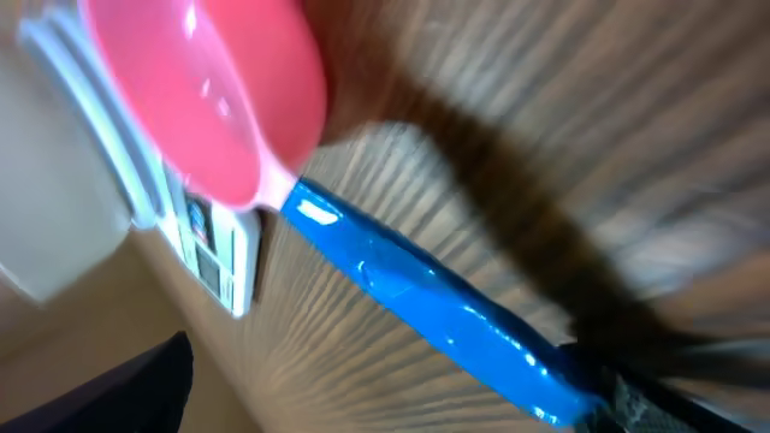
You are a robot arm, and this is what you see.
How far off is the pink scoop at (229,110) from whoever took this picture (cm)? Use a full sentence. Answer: In camera coordinates, the pink scoop at (229,110) has a depth of 12.2 centimetres.
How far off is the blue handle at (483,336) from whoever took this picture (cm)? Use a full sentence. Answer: In camera coordinates, the blue handle at (483,336) has a depth of 8.2 centimetres.
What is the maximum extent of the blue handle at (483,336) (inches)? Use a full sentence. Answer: Tip to tip, the blue handle at (483,336) measures about 3.1 inches.
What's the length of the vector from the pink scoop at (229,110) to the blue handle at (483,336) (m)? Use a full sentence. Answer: The 3D distance between the pink scoop at (229,110) and the blue handle at (483,336) comes to 0.099 metres.
